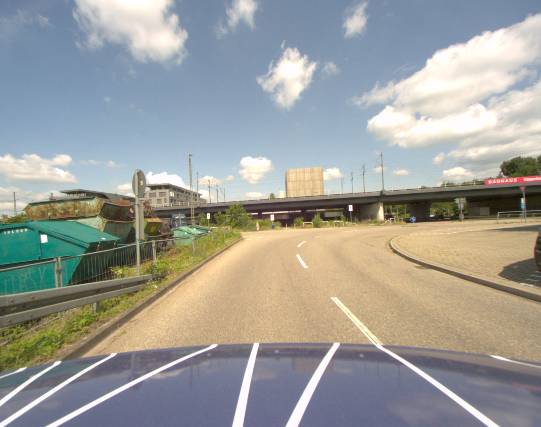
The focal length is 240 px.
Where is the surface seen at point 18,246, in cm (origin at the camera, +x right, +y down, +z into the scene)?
(-641, 84, 561)

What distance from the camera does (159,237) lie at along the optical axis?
1210 centimetres

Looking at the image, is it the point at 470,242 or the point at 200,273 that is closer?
the point at 200,273

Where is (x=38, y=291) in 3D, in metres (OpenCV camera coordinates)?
(-5.95, 2.00, 5.64)

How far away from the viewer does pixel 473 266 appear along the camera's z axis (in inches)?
279

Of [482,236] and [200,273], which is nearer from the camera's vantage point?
[200,273]

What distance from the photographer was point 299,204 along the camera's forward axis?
57.4m

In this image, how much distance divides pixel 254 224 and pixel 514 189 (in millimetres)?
52022

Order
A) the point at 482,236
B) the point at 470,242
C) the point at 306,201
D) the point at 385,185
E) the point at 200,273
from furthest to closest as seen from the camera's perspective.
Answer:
the point at 306,201, the point at 385,185, the point at 482,236, the point at 470,242, the point at 200,273

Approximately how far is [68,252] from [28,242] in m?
1.01

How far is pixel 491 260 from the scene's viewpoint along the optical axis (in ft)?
25.1

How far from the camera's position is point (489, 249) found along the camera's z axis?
9.32m

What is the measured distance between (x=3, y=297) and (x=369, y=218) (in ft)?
172

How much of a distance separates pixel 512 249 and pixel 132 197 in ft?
40.9

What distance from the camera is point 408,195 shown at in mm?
53482

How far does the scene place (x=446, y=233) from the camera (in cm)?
1549

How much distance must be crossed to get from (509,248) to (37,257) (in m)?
15.2

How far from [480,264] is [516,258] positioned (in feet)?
4.83

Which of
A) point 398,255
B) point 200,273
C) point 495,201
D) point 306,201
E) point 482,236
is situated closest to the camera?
point 200,273

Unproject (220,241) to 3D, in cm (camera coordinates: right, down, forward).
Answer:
(-351, 195, 1622)

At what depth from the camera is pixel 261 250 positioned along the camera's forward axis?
41.0 ft

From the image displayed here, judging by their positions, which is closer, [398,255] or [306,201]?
[398,255]

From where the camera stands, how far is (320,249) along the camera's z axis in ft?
41.1
